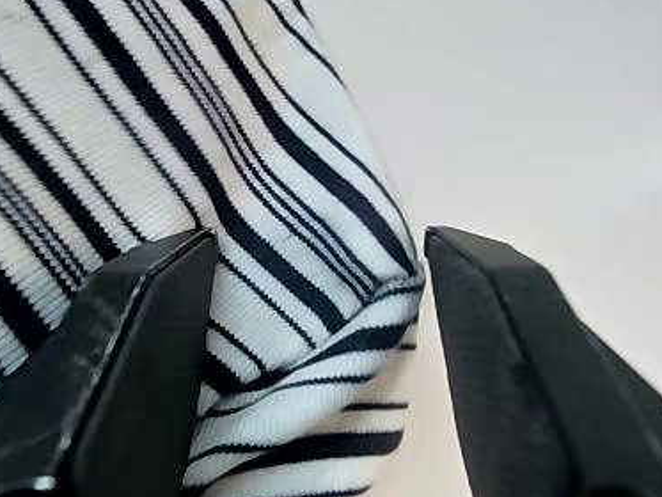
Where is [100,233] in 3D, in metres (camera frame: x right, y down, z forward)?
(-0.038, -0.003, 0.089)

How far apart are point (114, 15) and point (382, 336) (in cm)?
7.8

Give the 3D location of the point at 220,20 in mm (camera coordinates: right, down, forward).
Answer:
(-23, -47, 108)

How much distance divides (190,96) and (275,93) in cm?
2.0

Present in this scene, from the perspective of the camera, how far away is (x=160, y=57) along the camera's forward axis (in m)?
0.099

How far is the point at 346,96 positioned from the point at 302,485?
0.082 m

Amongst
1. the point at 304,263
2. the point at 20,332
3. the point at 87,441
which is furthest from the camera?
the point at 304,263

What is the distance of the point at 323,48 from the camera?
125 mm

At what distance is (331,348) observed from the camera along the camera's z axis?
0.103m

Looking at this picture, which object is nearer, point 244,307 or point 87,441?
point 87,441

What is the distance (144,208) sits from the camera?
94mm

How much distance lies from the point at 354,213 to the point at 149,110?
4.6 cm

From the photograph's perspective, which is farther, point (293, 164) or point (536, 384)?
point (293, 164)

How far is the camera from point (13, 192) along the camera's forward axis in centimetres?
8.0

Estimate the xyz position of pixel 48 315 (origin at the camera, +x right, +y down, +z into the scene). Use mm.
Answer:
(-42, 10, 82)

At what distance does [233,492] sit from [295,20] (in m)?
0.097

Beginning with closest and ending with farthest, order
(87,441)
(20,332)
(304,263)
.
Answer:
(87,441), (20,332), (304,263)

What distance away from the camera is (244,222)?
10.6 centimetres

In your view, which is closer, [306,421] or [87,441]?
[87,441]

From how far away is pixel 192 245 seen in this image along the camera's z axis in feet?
0.301

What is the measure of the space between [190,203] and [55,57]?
0.033 metres

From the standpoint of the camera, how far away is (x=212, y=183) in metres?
0.103

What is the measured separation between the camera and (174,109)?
0.099m
